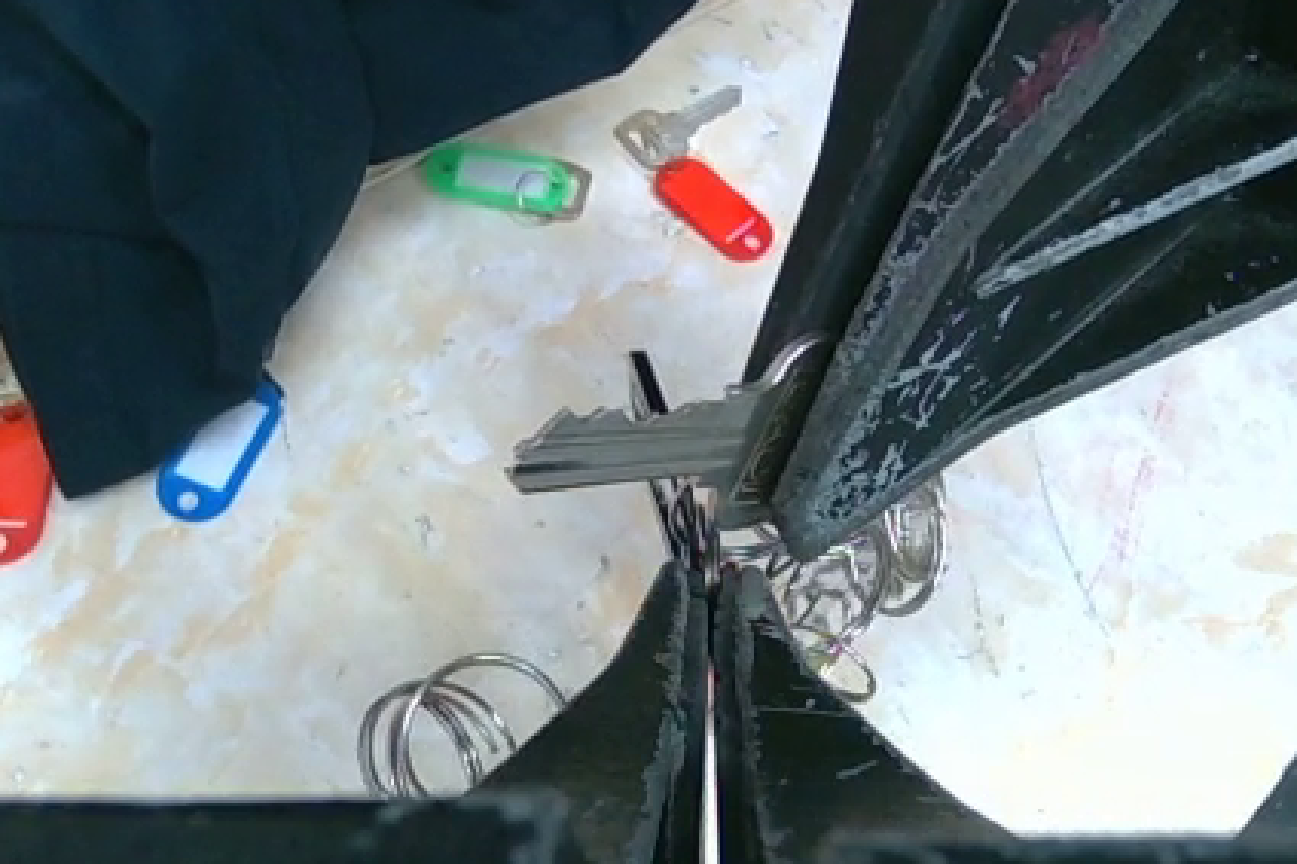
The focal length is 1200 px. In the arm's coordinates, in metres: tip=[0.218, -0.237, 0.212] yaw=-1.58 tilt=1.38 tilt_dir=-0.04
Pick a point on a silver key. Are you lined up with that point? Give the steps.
Silver key: at (651, 138)
Going straight down, the gripper lands at: (719, 598)
Offset right in the image: about -0.002 m
Offset up in the image: about 0.249 m
Image right, in the arm's axes = (cos(yaw), sin(yaw)) = (cos(-1.58), sin(-1.58)) = (-0.009, -1.000)
Image up, in the arm's axes = (-sin(yaw), cos(yaw)) = (1.000, -0.009)
Move = offset right * image right + offset up * image up = -0.002 * (-0.009, -1.000) + 0.249 * (1.000, -0.009) = (0.249, 0.000) m
Goal = tip + move = (0.218, -0.237) + (0.249, 0.000) = (0.467, -0.237) m
Length of the move = sqrt(0.249^2 + 0.000^2) = 0.249 m
Lined up (within 0.02 m)? 0.249 >= 0.02, so no
